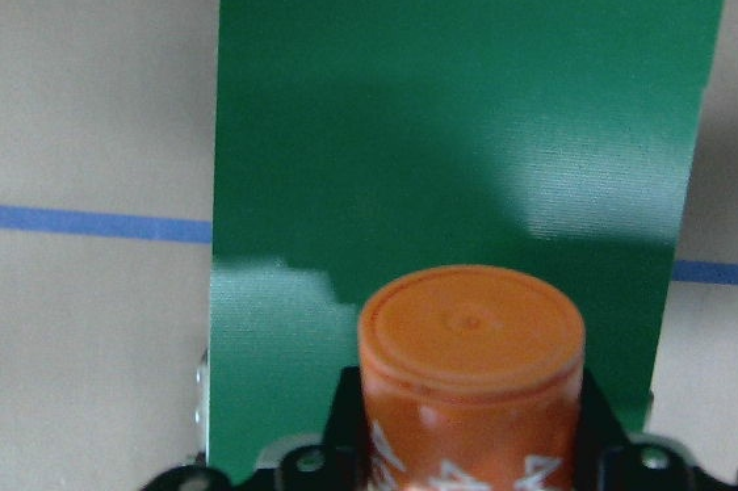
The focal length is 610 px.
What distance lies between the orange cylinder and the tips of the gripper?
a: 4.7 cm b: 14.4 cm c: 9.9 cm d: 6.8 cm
a
